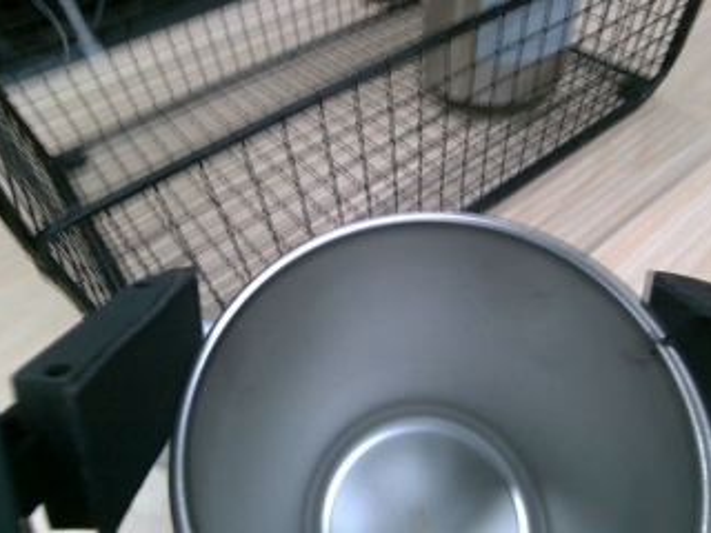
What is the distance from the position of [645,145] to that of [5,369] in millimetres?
339

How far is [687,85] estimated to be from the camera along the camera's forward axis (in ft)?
0.975

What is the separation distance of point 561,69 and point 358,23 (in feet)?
0.557

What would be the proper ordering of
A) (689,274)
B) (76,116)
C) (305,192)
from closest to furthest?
(689,274), (305,192), (76,116)

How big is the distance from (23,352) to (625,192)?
29.8cm

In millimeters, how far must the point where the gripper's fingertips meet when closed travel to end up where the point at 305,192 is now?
164

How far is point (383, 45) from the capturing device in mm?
359

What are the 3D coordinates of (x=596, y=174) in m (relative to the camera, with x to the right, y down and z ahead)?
(0.130, -0.050, 0.253)

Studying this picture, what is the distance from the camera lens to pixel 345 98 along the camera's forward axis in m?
0.316

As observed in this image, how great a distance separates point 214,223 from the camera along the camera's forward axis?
0.258 m

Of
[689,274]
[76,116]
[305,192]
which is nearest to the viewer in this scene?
[689,274]

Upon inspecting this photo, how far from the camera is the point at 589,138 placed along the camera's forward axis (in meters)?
0.265

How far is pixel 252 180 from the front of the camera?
276 mm

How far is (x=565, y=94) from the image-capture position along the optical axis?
296mm

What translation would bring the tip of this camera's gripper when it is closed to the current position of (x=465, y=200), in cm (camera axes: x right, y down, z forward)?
(4.2, -4.1, 13.4)

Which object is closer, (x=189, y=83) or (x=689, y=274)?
(x=689, y=274)

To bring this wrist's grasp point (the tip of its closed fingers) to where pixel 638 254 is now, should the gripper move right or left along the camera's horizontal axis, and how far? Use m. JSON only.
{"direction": "right", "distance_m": 0.117}

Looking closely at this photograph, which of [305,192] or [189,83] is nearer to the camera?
[305,192]

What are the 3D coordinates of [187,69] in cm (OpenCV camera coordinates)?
(-12.5, -14.7, 36.6)

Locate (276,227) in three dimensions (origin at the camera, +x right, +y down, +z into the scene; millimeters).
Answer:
(-40, -20, 250)

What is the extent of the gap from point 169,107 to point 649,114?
1.001 feet

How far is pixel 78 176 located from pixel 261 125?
0.701 ft

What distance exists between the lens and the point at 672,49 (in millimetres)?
266

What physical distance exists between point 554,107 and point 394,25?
15.7 cm

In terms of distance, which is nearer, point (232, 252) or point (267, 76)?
point (232, 252)

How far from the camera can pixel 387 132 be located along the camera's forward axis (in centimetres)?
28.9
